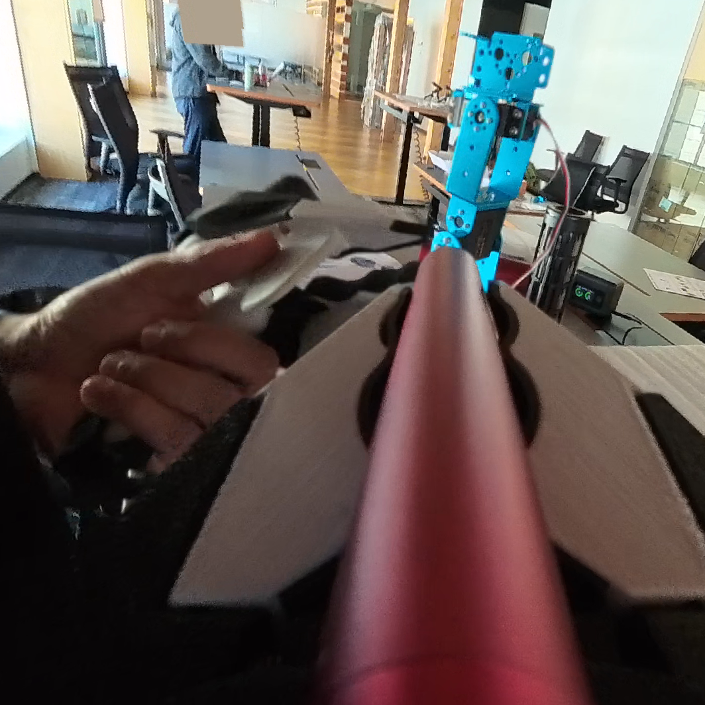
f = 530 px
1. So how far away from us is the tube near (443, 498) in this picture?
0.060 m.
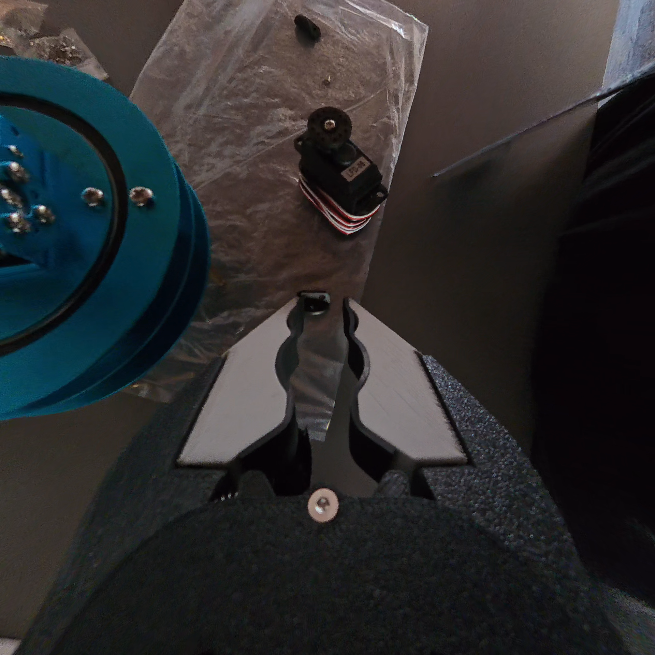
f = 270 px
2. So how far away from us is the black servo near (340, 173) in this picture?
0.131 m.
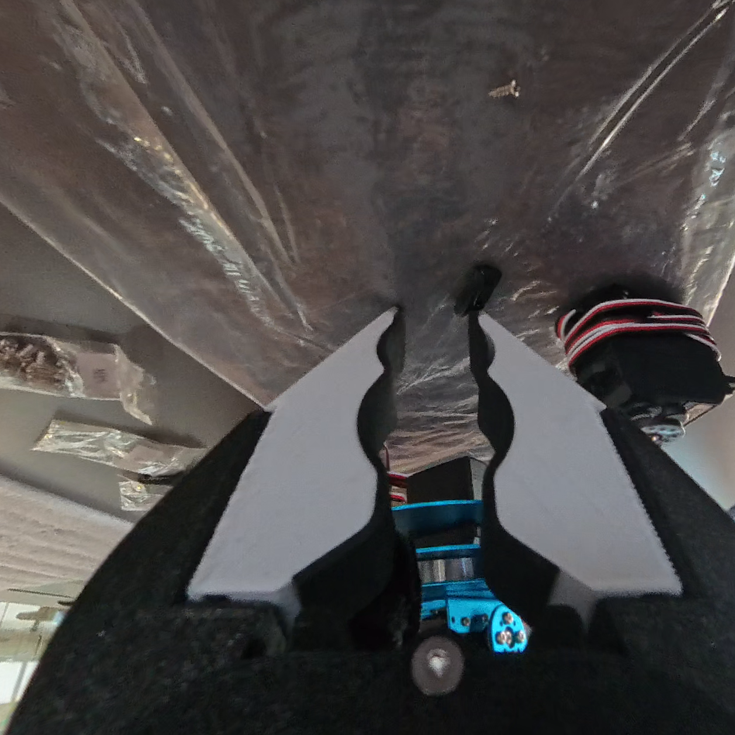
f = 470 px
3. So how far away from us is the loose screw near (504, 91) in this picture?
0.092 m.
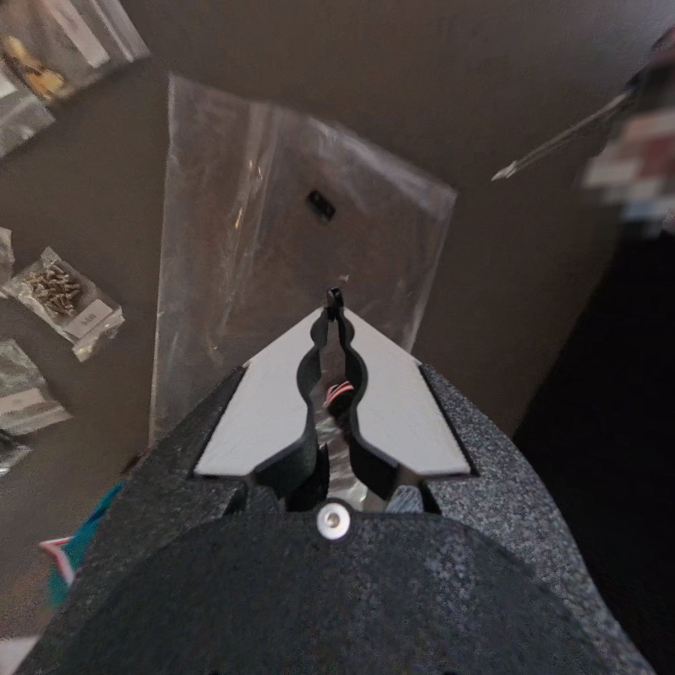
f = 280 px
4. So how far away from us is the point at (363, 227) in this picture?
0.183 m.
